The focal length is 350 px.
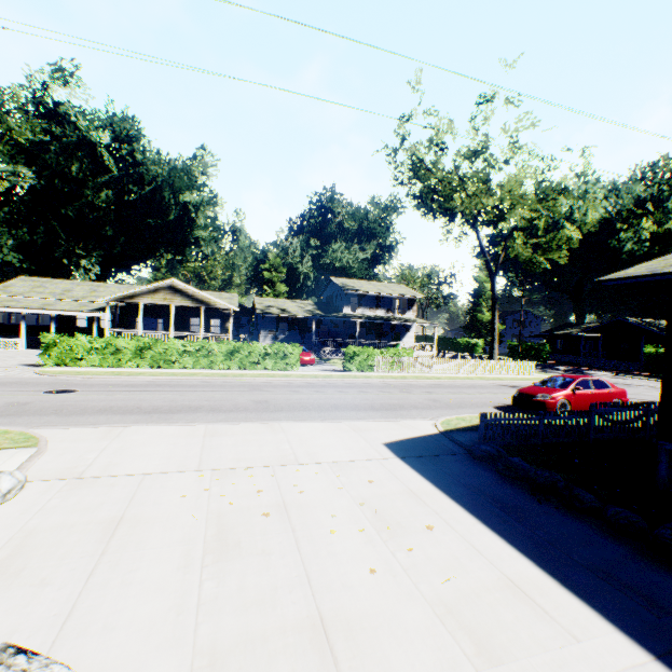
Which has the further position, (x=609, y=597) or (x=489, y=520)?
(x=489, y=520)

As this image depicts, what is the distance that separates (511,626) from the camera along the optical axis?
3.69m

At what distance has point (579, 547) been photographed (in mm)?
5203

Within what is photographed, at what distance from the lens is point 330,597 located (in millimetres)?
3941

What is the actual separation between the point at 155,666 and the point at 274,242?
63.7m

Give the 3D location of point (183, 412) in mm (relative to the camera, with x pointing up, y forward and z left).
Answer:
(-2573, 11490, 5098)

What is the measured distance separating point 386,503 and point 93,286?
133ft

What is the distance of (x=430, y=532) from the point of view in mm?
5369

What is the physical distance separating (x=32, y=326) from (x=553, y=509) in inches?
1557

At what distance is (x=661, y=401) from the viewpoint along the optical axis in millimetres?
7481

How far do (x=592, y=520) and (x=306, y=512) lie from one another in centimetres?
498

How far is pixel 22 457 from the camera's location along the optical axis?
701 centimetres

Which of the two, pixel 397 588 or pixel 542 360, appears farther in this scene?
pixel 542 360

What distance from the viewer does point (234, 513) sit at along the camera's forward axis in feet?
18.2

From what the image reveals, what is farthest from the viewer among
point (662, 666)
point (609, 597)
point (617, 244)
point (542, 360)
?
point (617, 244)

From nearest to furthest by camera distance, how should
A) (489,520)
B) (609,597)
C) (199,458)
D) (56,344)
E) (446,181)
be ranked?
(609,597)
(489,520)
(199,458)
(56,344)
(446,181)

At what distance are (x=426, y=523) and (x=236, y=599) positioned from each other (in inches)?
124

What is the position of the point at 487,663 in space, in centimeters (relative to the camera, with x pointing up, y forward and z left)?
(-310, 324, -142)

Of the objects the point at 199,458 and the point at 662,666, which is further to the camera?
the point at 199,458

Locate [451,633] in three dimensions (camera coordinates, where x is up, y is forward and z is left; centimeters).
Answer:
(-308, 355, -119)

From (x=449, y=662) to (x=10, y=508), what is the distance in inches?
257

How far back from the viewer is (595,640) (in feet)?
11.8

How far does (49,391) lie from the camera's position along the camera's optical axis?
1368 cm
